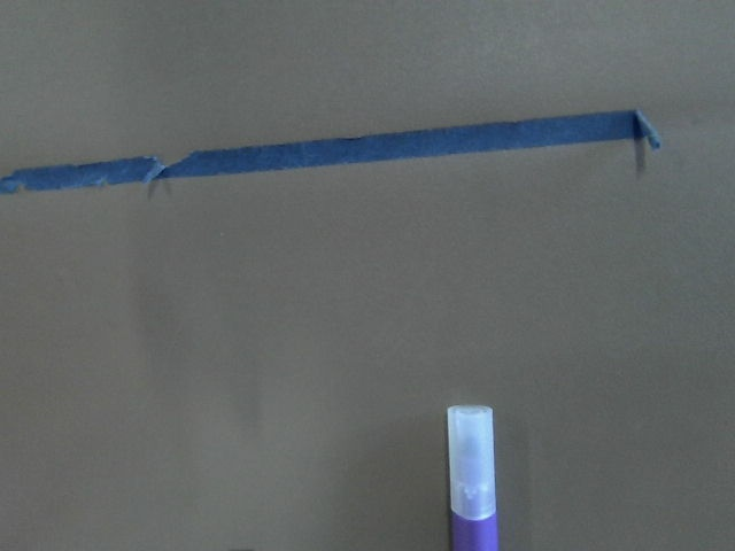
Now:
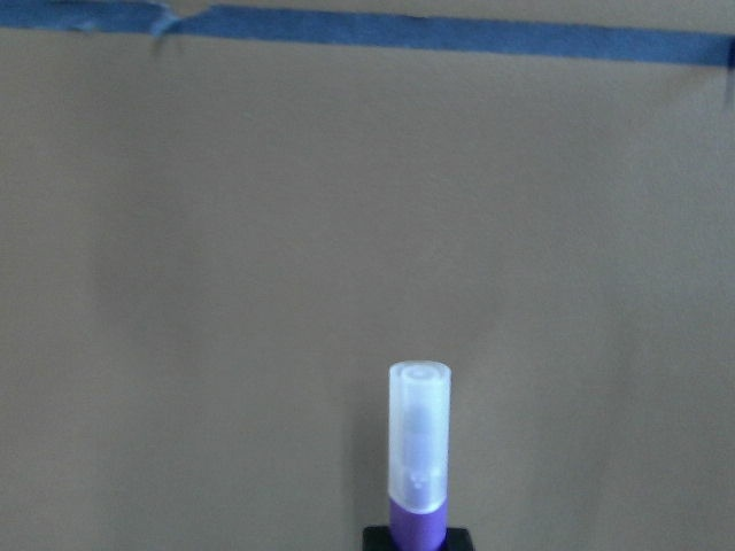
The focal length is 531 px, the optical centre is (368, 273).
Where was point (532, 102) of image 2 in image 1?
[458, 193]
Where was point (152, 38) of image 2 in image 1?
[147, 184]
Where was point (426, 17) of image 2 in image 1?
[358, 137]
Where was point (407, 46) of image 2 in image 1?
[345, 162]
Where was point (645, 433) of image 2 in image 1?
[621, 492]
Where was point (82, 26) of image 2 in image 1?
[97, 182]
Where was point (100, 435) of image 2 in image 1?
[123, 518]
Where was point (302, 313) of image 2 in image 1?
[282, 397]
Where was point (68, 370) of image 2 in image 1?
[96, 461]
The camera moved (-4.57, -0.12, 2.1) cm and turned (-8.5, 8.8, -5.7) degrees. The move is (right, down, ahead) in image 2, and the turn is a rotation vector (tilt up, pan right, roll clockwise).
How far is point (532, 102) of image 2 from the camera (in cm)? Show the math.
Same point in image 1: (458, 193)
Lens distortion: small
With the camera's turn undone = (458, 193) rotated by (8.5, -8.8, 5.7) degrees = (389, 117)
Disparity in x = 389 - 532 = -143 px
Pixels from centre = 389 - 368 = 21 px
Depth = (focal length · move right - pixels from centre · move ahead) / disparity = (531 · (-4.57) - 21 · 2.1) / (-143) = (-2426.67 - 44.1) / (-143) = -2470.77 / (-143) = 17.3 cm
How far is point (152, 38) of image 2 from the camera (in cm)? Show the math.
Same point in image 1: (147, 184)
Lens distortion: small
With the camera's turn undone = (147, 184) rotated by (8.5, -8.8, 5.7) degrees = (48, 60)
Disparity in x = 48 - 152 = -104 px
Pixels from centre = 48 - 368 = -320 px
Depth = (focal length · move right - pixels from centre · move ahead) / disparity = (531 · (-4.57) - (-320) · 2.1) / (-104) = (-2426.67 - (-672)) / (-104) = -1754.67 / (-104) = 16.9 cm
